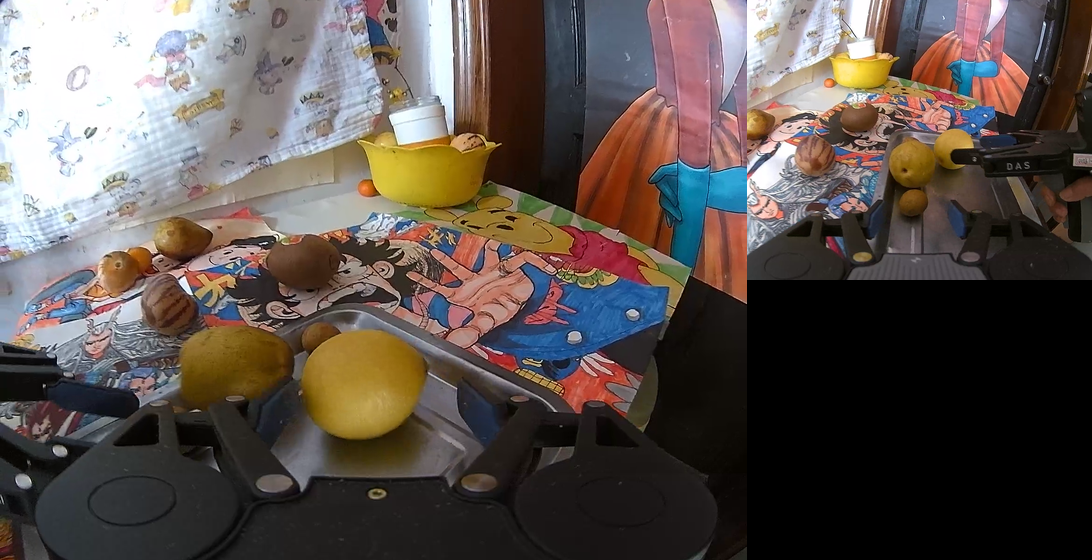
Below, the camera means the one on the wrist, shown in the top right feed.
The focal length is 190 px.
- the small round brown fruit @ (913, 202) camera distance: 17.4 cm.
- the shiny metal tray @ (964, 185) depth from viewpoint: 23.6 cm.
- point (813, 168) observed depth: 18.0 cm.
